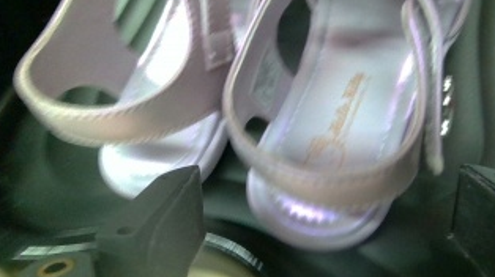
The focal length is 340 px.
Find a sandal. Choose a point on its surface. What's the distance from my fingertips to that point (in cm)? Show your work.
Where the fingertips would meet: pixel (324, 183), depth ≈ 11.2 cm
Sandal: pixel (160, 134), depth ≈ 10.5 cm
Forward = object depth − fingertip depth = 10.5 − 11.2 = -0.7 cm
Right of the fingertips ≈ -5.1 cm
Down from the fingertips ≈ -1.5 cm
Distance = √(forward² + right² + down²) = √((-0.7)² + (-5.1)² + (-1.5)²) = 5.4 cm
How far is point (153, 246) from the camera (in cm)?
6.7
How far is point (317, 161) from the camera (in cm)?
12.7
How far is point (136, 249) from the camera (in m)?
0.063
